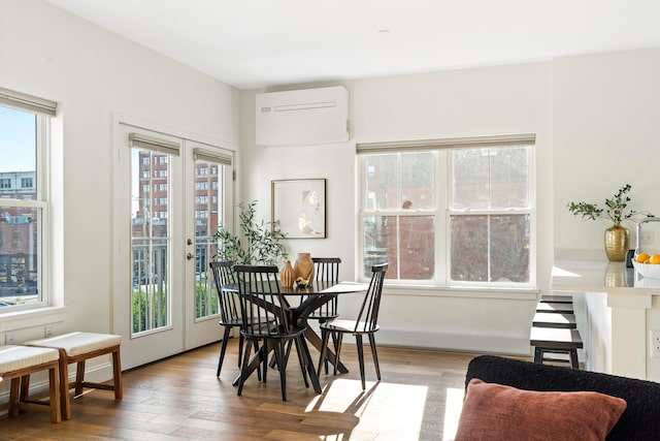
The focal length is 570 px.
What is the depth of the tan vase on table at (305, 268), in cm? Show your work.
Edges: (309, 253), (309, 283)
Real size ≈ 23.6 cm
Size in pixels = 283 − 253 = 30 px
Depth = focal length × real size / size in pixels = 570 × 23.6 / 30 = 448.4 cm
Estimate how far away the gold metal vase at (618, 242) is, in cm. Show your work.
Edges: (616, 222), (616, 262)
Real size ≈ 32.5 cm
Size in pixels = 262 − 222 = 40 px
Depth = focal length × real size / size in pixels = 570 × 32.5 / 40 = 463.1 cm
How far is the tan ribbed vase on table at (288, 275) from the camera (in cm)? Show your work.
Edges: (287, 260), (288, 289)
Real size ≈ 22.1 cm
Size in pixels = √((288 − 287)² + (289 − 260)²) = 29 px
Depth = focal length × real size / size in pixels = 570 × 22.1 / 29 = 434.4 cm
